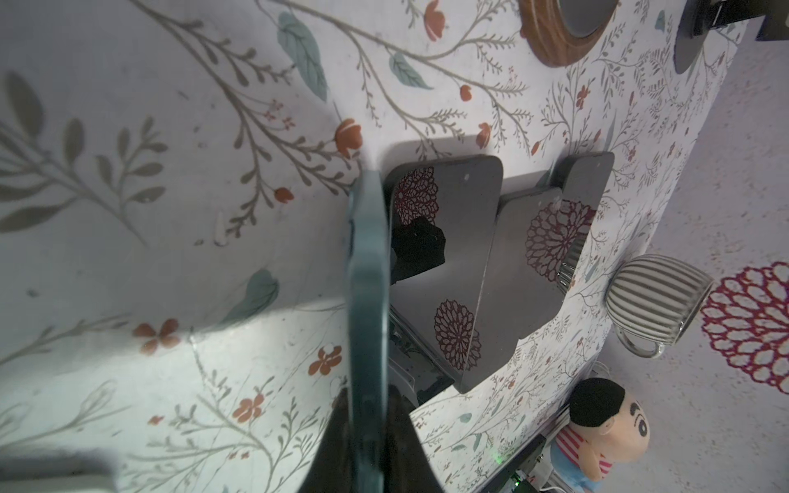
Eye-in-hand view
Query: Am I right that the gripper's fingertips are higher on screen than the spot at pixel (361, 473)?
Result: yes
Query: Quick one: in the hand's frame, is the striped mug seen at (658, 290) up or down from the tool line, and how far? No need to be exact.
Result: 10 cm down
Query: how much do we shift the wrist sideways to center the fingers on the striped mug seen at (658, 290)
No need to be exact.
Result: 34 cm to the right
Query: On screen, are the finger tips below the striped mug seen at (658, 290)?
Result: yes
